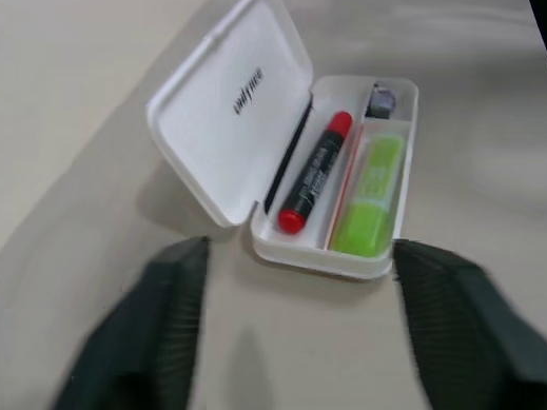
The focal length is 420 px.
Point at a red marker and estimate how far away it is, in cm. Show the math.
Pixel: (312, 172)
Edges: (304, 166), (327, 178)
Size in the image = sqrt((327 - 304)**2 + (178 - 166)**2) = 26 px
Actual size ~ 1.7 cm
Distance = focal length * actual size / size in the image = 420 * 1.7 / 26 = 27.5 cm
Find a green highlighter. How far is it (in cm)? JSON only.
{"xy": [371, 194], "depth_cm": 25.5}
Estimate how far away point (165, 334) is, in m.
0.068
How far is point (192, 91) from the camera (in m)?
0.226
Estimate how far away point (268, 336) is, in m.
0.225
